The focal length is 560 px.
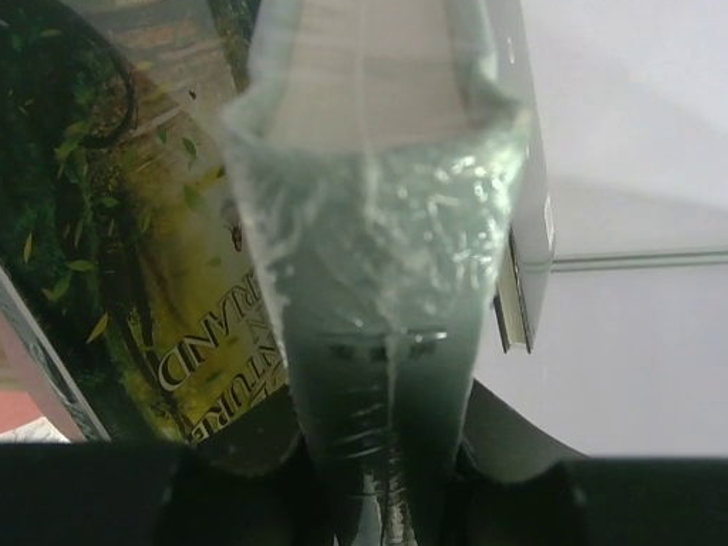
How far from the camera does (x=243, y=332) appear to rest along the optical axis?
191 millimetres

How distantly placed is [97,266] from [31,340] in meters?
0.023

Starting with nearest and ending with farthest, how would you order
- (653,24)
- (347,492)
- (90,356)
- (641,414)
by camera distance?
1. (347,492)
2. (90,356)
3. (653,24)
4. (641,414)

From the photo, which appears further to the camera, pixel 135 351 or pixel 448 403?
pixel 135 351

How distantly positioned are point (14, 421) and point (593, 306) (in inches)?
40.88

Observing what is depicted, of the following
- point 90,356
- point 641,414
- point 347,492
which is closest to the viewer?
point 347,492

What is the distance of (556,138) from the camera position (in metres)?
0.777

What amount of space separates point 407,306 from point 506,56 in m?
0.278

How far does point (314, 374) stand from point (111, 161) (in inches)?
4.26

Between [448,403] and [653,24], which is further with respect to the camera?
[653,24]

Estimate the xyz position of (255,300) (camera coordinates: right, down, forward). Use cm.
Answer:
(-3.8, 1.0, 19.7)

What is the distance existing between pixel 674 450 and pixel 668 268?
1.183 m

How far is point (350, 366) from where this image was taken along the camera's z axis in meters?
0.065

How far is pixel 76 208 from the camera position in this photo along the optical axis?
0.137 m

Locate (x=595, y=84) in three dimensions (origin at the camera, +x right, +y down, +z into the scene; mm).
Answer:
(283, -231, 661)

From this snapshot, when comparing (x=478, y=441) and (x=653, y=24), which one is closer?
(x=478, y=441)

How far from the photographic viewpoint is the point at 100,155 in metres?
0.144

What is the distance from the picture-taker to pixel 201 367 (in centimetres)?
17.2

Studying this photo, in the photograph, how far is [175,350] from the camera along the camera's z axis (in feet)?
0.536

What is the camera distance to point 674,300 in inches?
41.07

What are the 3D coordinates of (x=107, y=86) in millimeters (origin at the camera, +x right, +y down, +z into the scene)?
(-67, -49, 146)

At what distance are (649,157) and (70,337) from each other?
82.7 centimetres

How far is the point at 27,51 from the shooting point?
128 mm
